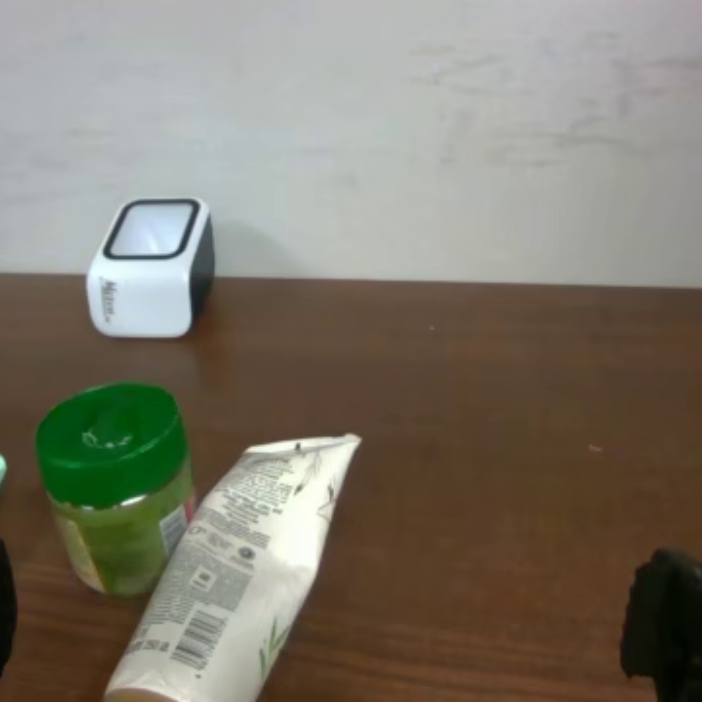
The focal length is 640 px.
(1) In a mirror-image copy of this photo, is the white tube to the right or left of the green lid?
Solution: Left.
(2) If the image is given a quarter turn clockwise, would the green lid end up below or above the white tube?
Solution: Above.
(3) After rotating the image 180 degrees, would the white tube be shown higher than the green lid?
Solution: Yes.
